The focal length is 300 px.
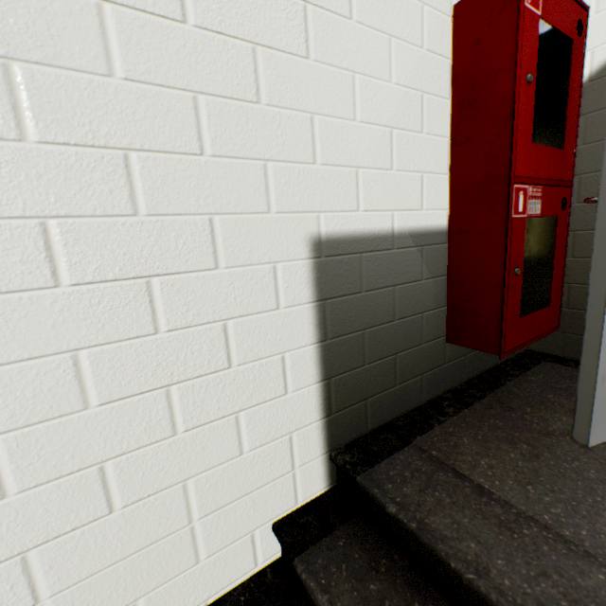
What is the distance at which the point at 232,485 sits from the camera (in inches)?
42.7

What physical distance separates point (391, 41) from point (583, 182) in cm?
152

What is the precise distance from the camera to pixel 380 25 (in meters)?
1.17

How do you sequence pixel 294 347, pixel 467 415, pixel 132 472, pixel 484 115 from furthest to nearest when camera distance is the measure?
pixel 467 415, pixel 484 115, pixel 294 347, pixel 132 472

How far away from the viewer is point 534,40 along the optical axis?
4.06ft

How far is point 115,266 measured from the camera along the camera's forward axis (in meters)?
0.81

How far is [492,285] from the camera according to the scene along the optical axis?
142 cm

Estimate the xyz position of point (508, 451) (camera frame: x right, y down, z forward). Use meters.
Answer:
(0.85, 0.61, 1.24)

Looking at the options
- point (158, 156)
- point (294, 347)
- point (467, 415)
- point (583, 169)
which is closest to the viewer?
point (158, 156)

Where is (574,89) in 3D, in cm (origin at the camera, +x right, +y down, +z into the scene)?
(133, -105, 148)

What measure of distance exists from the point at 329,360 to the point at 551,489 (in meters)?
0.88

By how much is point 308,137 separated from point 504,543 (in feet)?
4.64

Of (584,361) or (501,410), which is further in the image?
(501,410)

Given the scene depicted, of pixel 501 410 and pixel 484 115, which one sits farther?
pixel 501 410

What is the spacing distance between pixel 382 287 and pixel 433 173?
61 cm

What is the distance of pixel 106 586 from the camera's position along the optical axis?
0.90 meters

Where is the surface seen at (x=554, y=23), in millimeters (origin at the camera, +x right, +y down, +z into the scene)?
(1082, -1204, 1304)

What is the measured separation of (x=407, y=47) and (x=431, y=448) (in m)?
1.68

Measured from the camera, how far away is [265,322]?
1071mm

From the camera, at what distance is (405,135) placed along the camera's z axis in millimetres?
1315

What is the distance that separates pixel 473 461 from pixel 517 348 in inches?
25.5

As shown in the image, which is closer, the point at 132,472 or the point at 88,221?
the point at 88,221

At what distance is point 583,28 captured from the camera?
146cm
